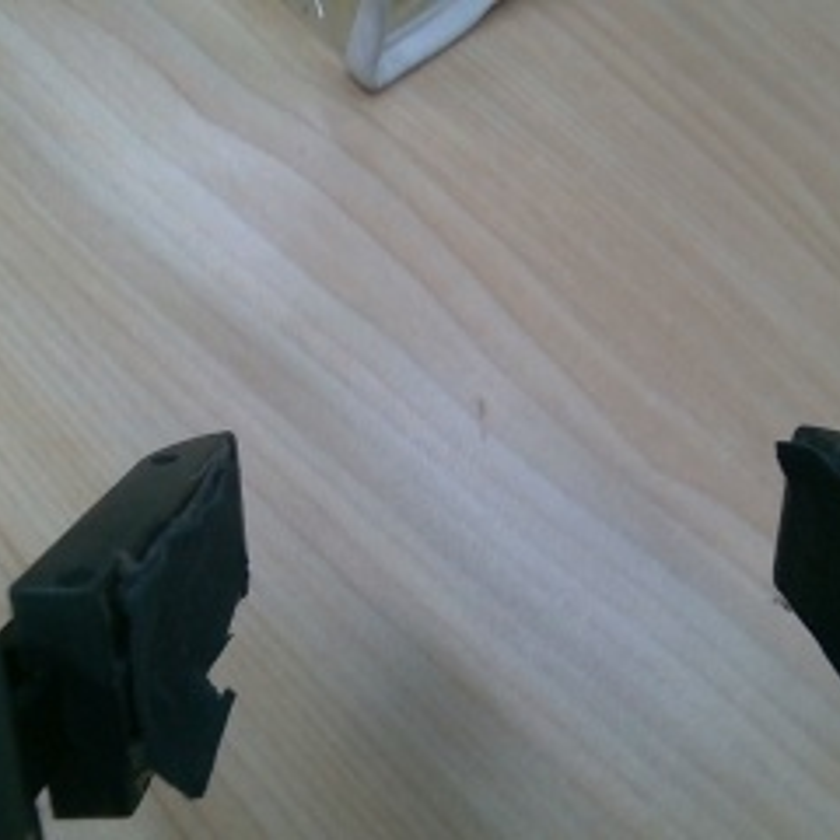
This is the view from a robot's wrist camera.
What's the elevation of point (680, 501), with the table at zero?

0.0 cm.

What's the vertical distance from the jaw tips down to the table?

4.3 cm.

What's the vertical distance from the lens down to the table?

14.2 cm.

